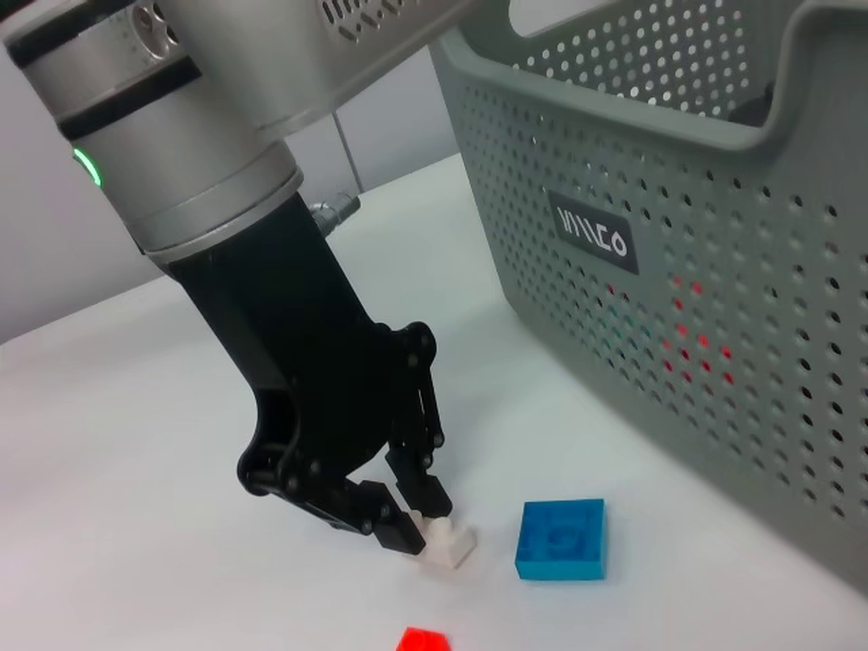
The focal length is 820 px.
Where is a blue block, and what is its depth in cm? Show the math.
Location: (562, 539)
Edge pixels: (518, 539), (605, 539)
Size in pixels = 605 - 518 = 87 px
Physical size: about 3.2 cm
Distance = focal length * physical size / size in pixels = 820 * 3.2 / 87 = 30.2 cm
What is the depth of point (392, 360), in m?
0.294
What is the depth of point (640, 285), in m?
0.285
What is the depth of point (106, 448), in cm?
46.8
